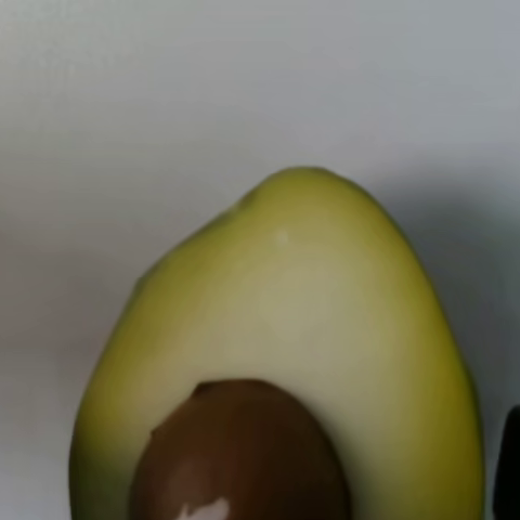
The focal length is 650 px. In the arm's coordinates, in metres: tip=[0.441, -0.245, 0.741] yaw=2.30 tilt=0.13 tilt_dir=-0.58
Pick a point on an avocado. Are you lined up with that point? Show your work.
Avocado: pixel (307, 325)
Going straight down, the gripper lands at: (244, 431)
Offset right in the image ≈ 0.011 m
Offset up in the image ≈ 0.025 m
Image right, in the arm's axes = (cos(yaw), sin(yaw)) = (cos(2.30), sin(2.30)) = (-0.666, 0.746)
Image up, in the arm's axes = (-sin(yaw), cos(yaw)) = (-0.746, -0.666)
Move = offset right × image right + offset up × image up = 0.011 × (-0.666, 0.746) + 0.025 × (-0.746, -0.666) = (-0.026, -0.008) m
Target = tip + move = (0.441, -0.245) + (-0.026, -0.008) = (0.415, -0.253) m
Distance to move = √((-0.026)² + (-0.008)²) = 0.027 m
Lined up (within 0.02 m)? 0.027 ≥ 0.02, so no
